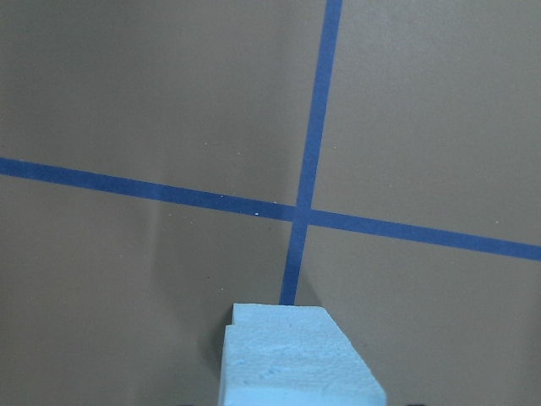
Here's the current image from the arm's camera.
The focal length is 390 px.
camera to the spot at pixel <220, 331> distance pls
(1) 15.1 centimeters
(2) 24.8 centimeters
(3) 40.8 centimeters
(2)
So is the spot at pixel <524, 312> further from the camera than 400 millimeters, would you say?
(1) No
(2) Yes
(1)
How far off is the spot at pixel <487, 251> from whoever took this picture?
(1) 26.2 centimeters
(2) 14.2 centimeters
(1)
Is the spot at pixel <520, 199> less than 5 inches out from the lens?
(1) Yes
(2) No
(2)
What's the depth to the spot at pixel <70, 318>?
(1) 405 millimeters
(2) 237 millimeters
(2)
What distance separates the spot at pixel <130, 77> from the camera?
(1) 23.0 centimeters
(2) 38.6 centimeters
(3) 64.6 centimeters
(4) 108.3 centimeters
(1)
